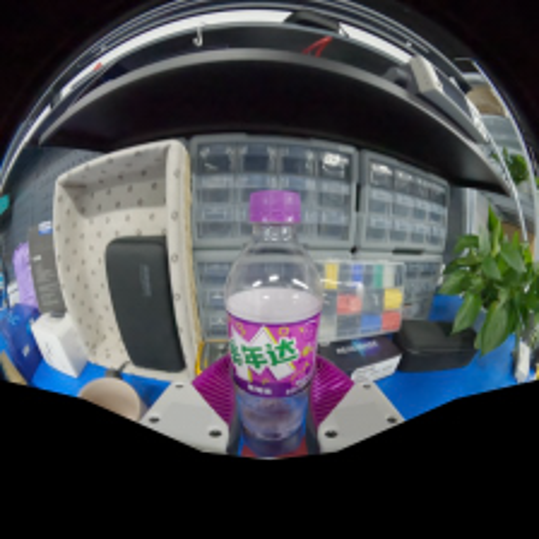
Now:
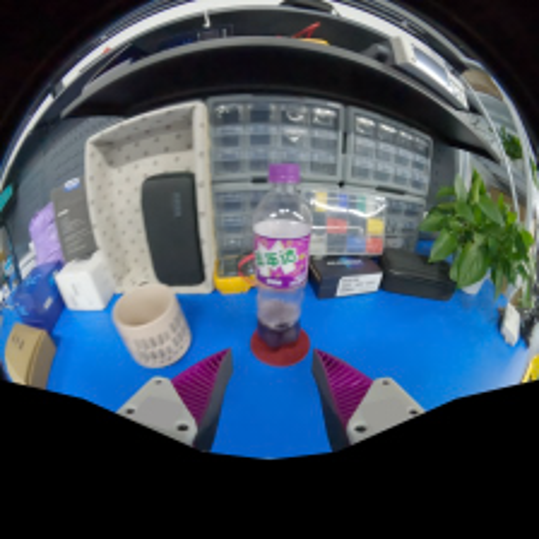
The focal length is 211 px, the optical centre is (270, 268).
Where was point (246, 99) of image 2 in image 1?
[239, 141]
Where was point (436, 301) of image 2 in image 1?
[455, 371]
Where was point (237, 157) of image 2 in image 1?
[225, 217]
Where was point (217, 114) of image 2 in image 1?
[202, 159]
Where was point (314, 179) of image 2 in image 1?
[321, 246]
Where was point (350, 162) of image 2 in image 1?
[364, 222]
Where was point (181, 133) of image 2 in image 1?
[157, 182]
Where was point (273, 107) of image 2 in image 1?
[272, 151]
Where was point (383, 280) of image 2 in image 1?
[401, 362]
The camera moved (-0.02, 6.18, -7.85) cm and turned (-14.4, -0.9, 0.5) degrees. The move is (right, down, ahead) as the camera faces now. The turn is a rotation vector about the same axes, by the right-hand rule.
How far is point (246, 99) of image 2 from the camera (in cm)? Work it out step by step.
In image 1: (239, 141)
Lens distortion: too large to triangulate
Estimated depth ≈ 30.2 cm
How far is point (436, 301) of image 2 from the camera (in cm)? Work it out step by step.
In image 1: (455, 371)
Lens distortion: too large to triangulate
Estimated depth ≈ 36.0 cm
